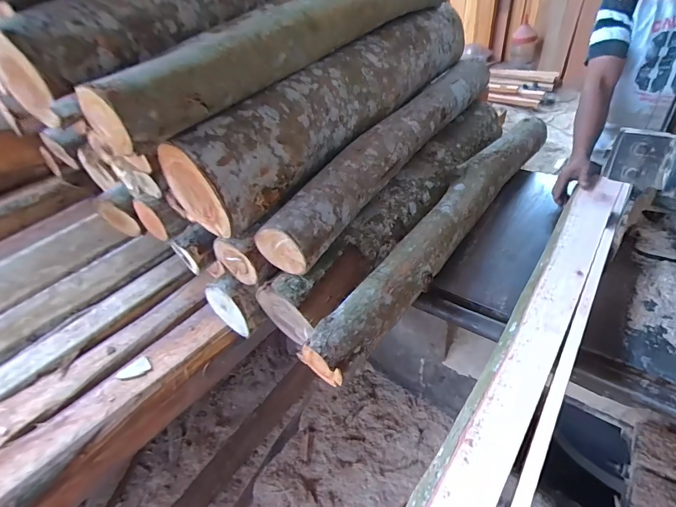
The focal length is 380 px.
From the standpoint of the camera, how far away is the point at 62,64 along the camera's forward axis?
701 millimetres

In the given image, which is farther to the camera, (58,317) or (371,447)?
(371,447)

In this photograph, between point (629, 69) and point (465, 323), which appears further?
point (629, 69)

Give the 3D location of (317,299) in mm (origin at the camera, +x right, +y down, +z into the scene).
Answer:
(-43, 104, 860)

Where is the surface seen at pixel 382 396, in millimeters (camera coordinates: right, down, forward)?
(184, 579, 1526)

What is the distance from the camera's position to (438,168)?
1.178 meters

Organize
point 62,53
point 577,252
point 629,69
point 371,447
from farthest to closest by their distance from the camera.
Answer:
1. point 371,447
2. point 629,69
3. point 577,252
4. point 62,53

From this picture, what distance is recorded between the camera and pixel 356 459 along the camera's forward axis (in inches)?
54.95

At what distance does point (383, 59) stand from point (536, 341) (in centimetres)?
82.2

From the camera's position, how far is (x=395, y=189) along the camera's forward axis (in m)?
1.087

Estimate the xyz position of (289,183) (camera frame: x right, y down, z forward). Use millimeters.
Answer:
(-111, -165, 900)

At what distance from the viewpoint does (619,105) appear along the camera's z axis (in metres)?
1.143

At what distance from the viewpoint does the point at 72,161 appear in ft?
4.490

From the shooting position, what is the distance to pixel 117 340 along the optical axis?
1122 millimetres

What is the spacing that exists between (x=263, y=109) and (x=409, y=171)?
49.8 cm

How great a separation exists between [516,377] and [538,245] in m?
0.503

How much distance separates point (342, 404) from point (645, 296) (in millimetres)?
1099

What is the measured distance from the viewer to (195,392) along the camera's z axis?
3.462ft

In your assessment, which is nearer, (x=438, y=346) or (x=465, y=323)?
(x=465, y=323)

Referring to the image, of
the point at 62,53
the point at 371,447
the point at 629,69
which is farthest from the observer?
the point at 371,447

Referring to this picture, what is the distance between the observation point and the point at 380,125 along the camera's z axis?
1.053m

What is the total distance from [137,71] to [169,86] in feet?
0.200

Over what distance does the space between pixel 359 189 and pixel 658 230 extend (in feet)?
2.554
